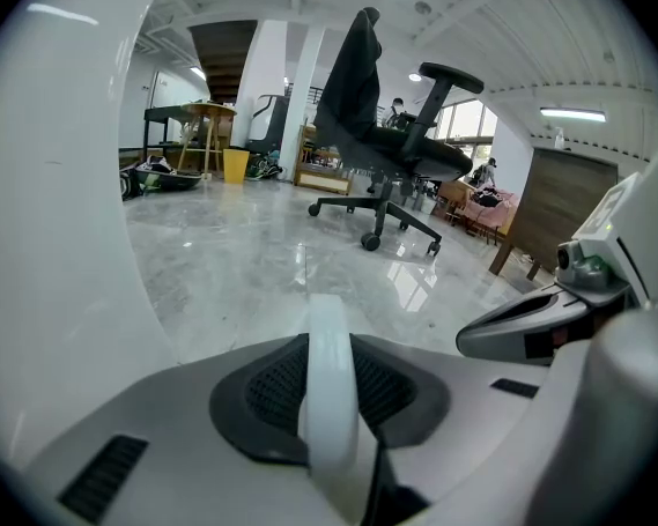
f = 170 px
* **camera range to point (x=235, y=261):** 14.9 in
* **point (x=220, y=226) or point (x=236, y=308) nearer camera:** point (x=236, y=308)
* **which nearer point (x=283, y=258) vs point (x=230, y=332):** point (x=230, y=332)
* **measured depth of point (x=193, y=148):** 64.1 in
* **distance point (x=283, y=258) to point (x=236, y=308):** 7.9 in
* **d(point (x=220, y=226), point (x=230, y=332)):** 17.1 in
* **camera depth of point (x=233, y=362):** 2.5 in
* **point (x=235, y=261) to point (x=233, y=362) dist:** 14.3 in
